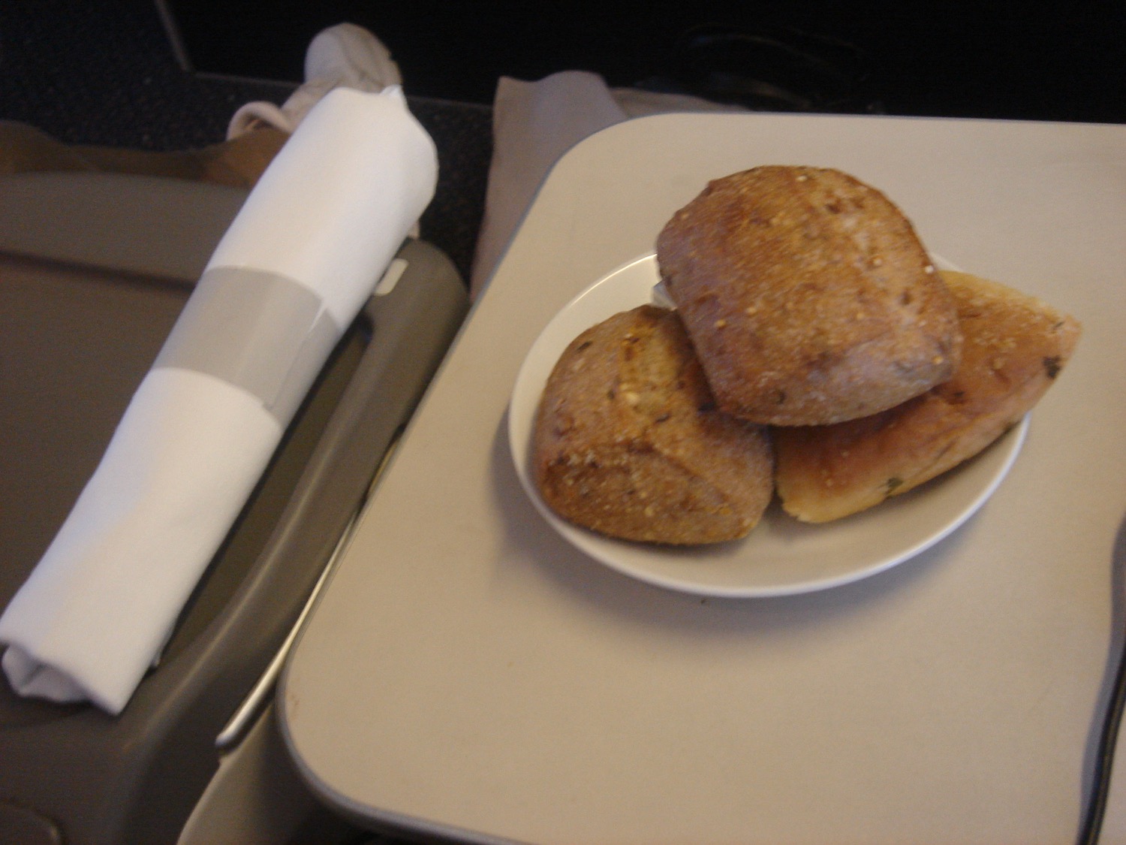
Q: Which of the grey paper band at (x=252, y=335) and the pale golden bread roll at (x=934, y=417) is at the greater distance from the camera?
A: The grey paper band
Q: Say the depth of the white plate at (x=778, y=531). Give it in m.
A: Around 0.267 m
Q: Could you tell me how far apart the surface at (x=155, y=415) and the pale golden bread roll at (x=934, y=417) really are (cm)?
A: Around 24.9 cm
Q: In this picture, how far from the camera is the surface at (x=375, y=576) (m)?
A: Around 0.293 m
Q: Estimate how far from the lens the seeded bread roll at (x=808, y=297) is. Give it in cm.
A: Around 23.8 cm
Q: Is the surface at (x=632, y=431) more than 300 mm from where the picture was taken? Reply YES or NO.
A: NO
